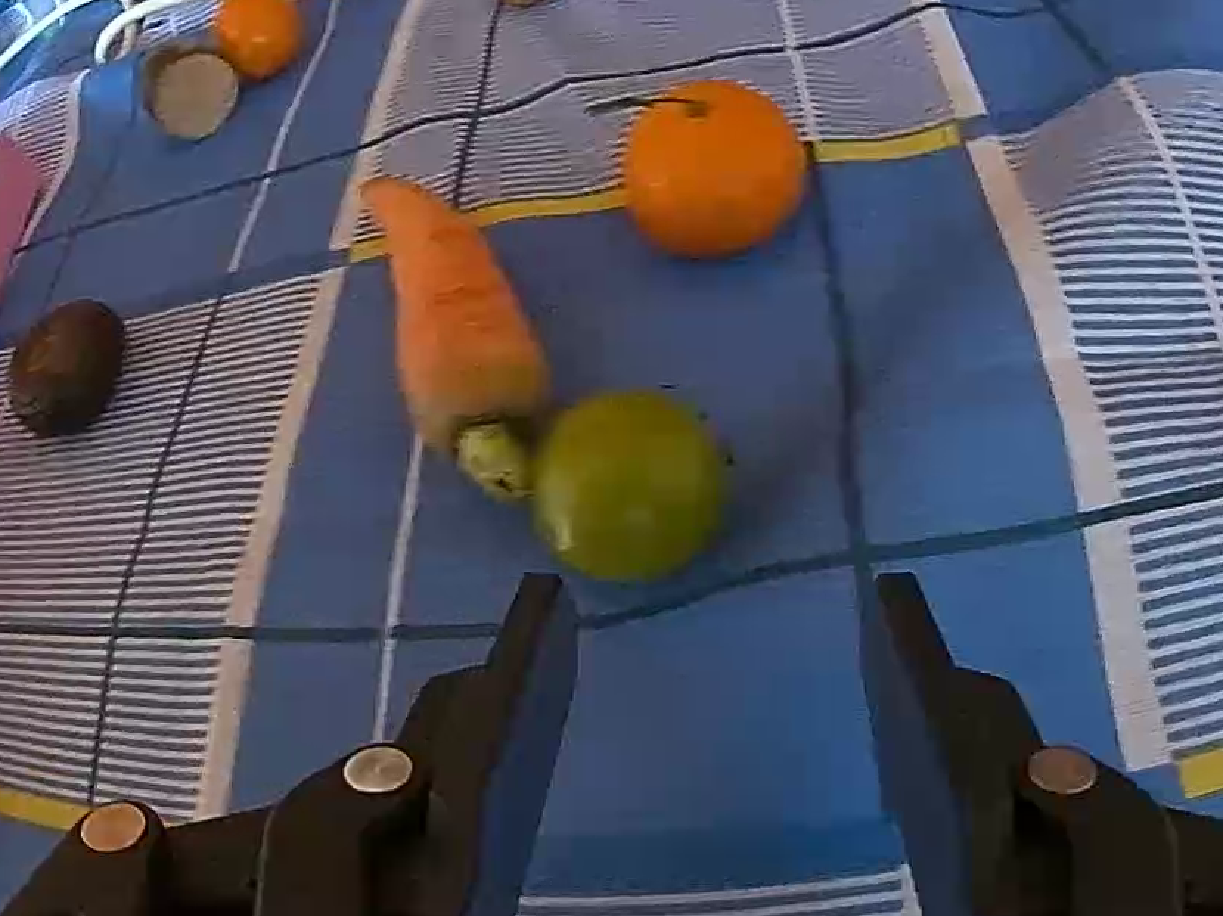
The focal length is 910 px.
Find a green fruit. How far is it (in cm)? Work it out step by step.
Pixel: (630, 487)
Edge pixels: (531, 487), (729, 487)
Size in the image = 729 - 531 = 198 px
Physical size: about 3.3 cm
Distance from the camera = focal length * physical size / size in the image = 910 * 3.3 / 198 = 15.2 cm
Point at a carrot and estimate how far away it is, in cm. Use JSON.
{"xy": [465, 317], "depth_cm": 17.3}
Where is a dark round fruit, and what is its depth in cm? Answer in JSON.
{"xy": [67, 366], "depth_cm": 20.6}
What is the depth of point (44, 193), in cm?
29.8
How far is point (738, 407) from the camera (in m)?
0.177
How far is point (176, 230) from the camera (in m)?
0.259
